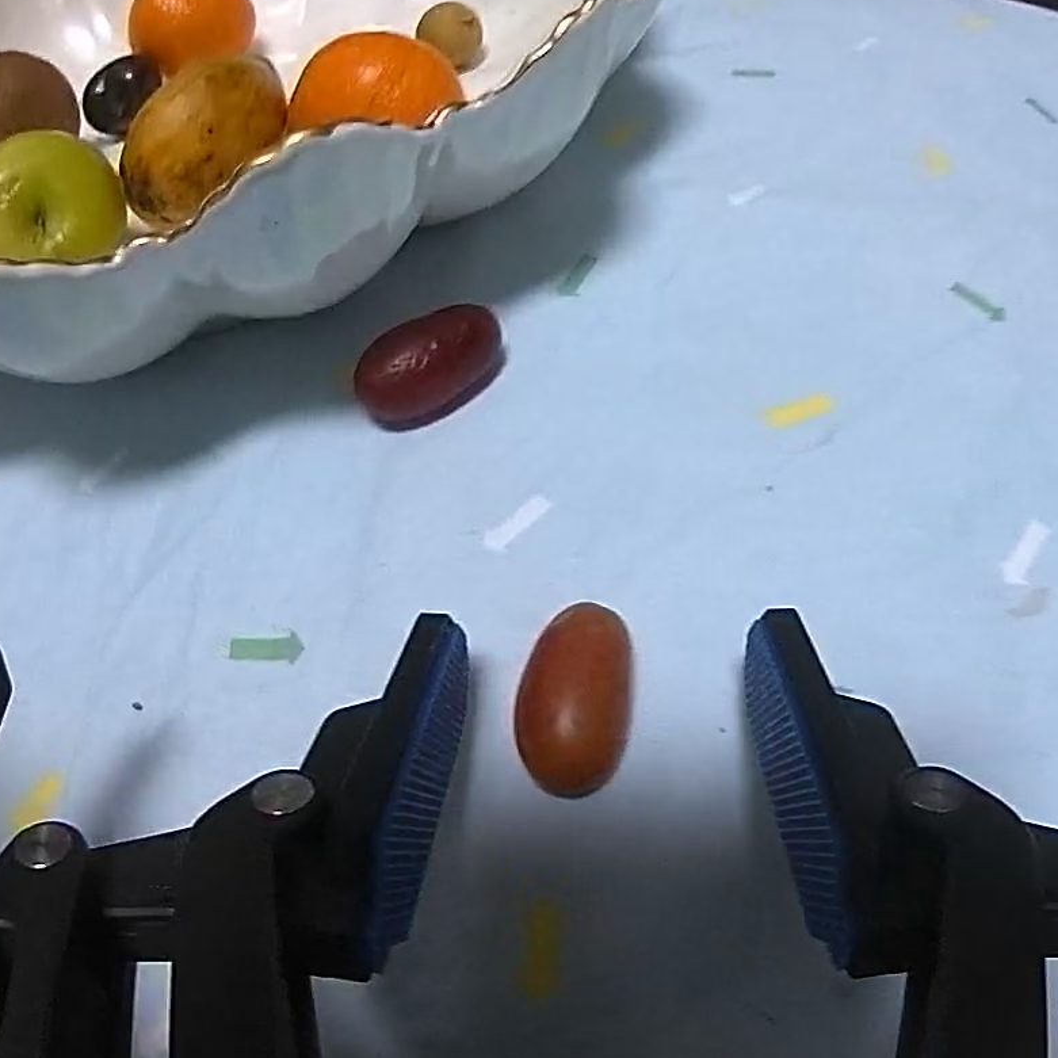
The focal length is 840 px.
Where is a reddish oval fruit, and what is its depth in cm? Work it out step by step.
Location: (573, 695)
Opposite edges: (517, 698), (630, 702)
Apparent span = sqrt((630 - 517)**2 + (702 - 698)**2) = 113 px
True span ~ 1.7 cm
Depth = focal length * true span / apparent span = 840 * 1.7 / 113 = 12.6 cm
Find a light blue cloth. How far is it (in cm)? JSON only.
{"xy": [610, 1037], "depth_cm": 9.4}
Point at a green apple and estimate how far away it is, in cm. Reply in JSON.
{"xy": [38, 193], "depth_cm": 15.7}
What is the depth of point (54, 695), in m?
0.128
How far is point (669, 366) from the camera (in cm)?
17.6
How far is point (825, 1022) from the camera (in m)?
0.093
